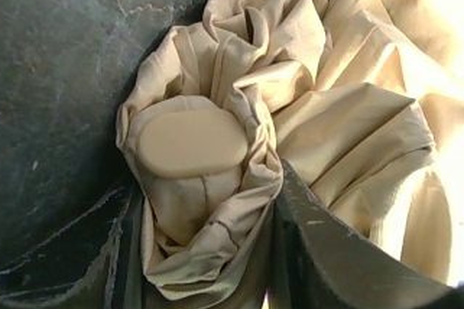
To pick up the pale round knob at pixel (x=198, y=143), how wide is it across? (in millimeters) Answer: about 14 mm
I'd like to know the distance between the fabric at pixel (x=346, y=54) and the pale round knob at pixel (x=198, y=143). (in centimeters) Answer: about 6.7 cm
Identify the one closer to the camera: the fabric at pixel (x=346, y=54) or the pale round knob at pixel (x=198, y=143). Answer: the pale round knob
